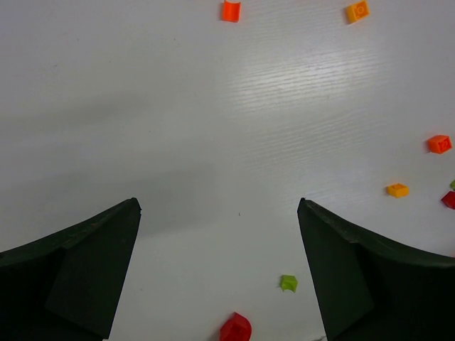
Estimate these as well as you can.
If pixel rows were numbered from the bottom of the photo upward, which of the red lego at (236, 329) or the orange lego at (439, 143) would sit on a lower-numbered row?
The red lego
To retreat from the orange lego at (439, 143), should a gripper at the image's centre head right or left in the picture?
Left
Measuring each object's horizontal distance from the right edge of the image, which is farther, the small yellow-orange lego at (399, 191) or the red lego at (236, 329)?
The red lego
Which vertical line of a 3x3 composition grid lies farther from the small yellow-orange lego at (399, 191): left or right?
Left
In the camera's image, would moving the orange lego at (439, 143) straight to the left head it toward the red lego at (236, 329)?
Yes
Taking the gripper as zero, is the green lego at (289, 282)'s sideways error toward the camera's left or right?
Right
